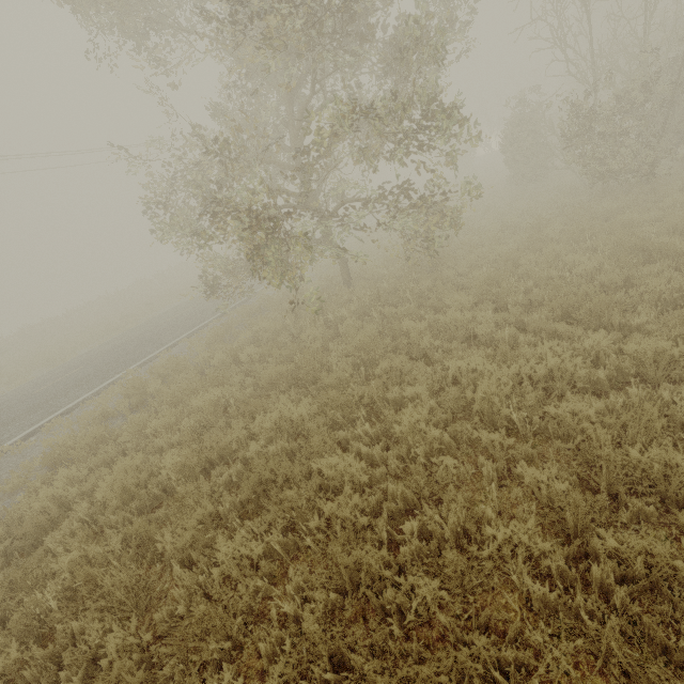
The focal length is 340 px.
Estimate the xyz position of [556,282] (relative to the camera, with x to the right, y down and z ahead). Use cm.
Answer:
(440, -122, 703)

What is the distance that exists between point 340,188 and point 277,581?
8.35 meters

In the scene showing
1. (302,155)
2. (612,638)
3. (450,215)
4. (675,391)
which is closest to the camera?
(612,638)

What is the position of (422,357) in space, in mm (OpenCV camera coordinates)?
(1686, 324, 7145)

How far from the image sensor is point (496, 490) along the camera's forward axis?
155 inches

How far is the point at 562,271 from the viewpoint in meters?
7.99

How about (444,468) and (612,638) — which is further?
(444,468)

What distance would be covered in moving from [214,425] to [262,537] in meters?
3.36

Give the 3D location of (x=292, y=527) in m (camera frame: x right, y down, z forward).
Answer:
(-0.64, 2.38, 4.40)

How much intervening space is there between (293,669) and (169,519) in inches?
129

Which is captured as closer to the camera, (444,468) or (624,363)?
(444,468)

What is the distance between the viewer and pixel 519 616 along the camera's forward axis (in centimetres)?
289

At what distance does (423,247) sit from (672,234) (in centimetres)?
575

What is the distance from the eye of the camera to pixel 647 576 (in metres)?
2.83

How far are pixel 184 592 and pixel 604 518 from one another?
426 cm

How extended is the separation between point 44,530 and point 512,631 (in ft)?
23.0

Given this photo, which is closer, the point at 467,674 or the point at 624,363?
the point at 467,674

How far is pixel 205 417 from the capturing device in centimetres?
677

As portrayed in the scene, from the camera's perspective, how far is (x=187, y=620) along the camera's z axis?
298 cm

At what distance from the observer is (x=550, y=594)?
2.77m

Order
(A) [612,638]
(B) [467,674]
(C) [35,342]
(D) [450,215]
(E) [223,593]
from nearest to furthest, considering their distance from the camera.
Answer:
(A) [612,638]
(B) [467,674]
(E) [223,593]
(D) [450,215]
(C) [35,342]

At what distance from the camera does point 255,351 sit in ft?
29.9

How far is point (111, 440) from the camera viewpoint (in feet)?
23.6
